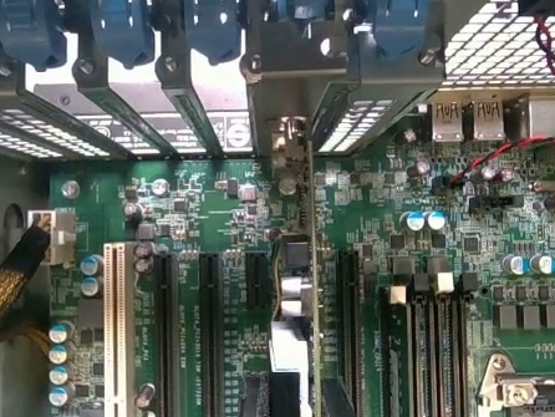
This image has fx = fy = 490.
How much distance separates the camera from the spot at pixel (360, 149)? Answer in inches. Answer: 8.6
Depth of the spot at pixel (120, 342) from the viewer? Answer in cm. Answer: 20.8
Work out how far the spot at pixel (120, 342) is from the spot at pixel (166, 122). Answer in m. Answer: 0.102
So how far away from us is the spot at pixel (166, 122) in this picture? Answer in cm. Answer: 16.4
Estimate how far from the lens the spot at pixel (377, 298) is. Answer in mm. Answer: 224
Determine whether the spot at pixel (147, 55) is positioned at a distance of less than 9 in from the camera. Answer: Yes
